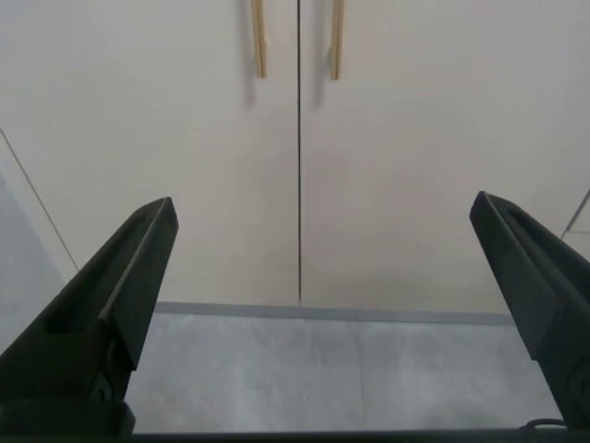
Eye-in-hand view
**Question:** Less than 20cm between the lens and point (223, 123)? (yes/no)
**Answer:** No

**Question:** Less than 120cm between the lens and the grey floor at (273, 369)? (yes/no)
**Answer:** Yes

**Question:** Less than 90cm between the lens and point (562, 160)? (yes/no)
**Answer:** Yes

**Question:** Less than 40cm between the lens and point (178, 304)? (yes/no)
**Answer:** No

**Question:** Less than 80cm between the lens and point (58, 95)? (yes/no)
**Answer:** Yes

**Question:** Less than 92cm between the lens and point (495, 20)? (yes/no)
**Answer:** Yes

